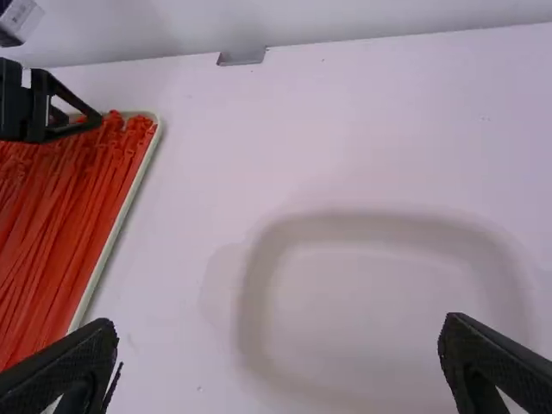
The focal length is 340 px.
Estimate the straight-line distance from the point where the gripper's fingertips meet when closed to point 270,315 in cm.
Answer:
17.6

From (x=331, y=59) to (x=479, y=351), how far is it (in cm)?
39.6

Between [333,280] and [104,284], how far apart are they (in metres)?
0.209

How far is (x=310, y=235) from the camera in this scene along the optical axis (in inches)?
11.08

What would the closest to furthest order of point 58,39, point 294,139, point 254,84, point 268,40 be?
point 294,139
point 254,84
point 268,40
point 58,39

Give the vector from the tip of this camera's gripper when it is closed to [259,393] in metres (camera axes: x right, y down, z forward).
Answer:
(-0.014, 0.095, 0.144)

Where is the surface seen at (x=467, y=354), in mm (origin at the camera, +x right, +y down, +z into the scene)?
(46, 35, 82)

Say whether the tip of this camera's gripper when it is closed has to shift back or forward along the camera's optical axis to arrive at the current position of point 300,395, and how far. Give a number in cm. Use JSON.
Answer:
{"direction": "forward", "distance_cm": 13.8}

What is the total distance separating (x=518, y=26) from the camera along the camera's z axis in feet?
1.222

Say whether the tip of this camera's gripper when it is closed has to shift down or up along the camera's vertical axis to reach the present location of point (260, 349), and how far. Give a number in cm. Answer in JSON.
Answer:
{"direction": "down", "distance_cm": 7.0}

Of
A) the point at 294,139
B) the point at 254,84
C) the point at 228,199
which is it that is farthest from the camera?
the point at 254,84

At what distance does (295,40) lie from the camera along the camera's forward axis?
44.8cm

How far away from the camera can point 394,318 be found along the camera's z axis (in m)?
0.244

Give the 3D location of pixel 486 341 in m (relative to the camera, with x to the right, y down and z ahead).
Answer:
(0.046, 0.029, 0.074)

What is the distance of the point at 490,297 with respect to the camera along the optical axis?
0.753ft

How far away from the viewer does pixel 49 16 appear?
1.581 ft

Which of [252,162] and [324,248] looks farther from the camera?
[252,162]

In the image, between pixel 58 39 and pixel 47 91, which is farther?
pixel 58 39

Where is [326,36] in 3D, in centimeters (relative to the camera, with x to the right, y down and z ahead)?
(6.4, -22.7, 43.8)

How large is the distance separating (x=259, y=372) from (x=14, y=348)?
21.7cm

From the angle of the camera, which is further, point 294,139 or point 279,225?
point 294,139

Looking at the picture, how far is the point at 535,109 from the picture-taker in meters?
0.312

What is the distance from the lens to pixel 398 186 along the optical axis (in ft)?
0.987

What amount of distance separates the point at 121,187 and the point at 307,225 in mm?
210

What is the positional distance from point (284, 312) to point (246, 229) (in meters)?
0.085

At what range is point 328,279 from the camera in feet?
0.885

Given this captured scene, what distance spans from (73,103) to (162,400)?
28.6 centimetres
